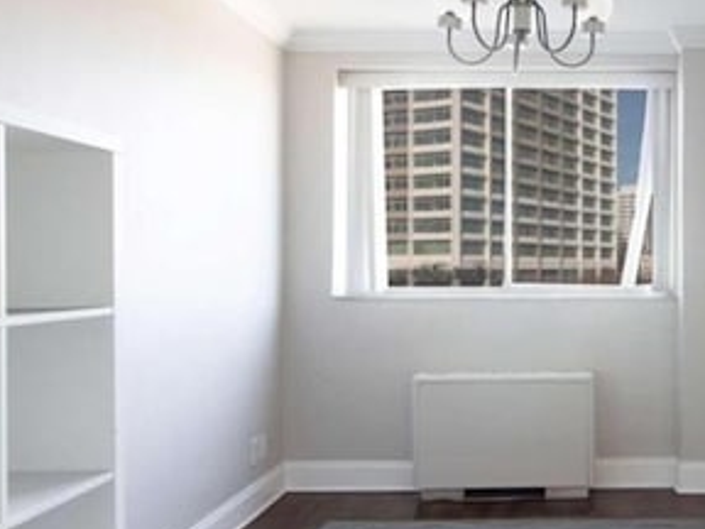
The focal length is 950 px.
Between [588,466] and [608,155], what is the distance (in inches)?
70.8

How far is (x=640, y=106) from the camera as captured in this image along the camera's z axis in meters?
5.36

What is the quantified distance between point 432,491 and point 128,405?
7.00 ft

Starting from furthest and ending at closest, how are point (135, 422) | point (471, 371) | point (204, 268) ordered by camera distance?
1. point (471, 371)
2. point (204, 268)
3. point (135, 422)

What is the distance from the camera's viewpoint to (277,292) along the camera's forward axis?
5354 millimetres

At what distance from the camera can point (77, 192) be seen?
7.16 ft

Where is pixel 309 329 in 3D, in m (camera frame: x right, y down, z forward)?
(-0.23, 0.37, 5.44)

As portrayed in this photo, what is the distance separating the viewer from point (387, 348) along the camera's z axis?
5.37 m

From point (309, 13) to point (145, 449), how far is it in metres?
2.42

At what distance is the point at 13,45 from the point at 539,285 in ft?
10.9

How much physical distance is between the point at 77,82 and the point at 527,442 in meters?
2.96

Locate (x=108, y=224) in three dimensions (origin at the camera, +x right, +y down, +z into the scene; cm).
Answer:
(-51, -8, 217)

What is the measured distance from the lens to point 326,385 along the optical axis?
17.8 ft

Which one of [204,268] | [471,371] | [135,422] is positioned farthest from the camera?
[471,371]

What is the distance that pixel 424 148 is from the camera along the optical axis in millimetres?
5521

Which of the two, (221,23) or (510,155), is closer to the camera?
(221,23)

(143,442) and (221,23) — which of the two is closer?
(143,442)

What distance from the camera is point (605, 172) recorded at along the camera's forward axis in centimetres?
540

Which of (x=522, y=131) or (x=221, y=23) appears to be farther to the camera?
(x=522, y=131)

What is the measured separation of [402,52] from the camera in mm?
5357

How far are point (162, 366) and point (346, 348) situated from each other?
1.74 m

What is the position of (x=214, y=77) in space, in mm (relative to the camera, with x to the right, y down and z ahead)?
(-588, -820, 4375)

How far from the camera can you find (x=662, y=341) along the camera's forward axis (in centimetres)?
515
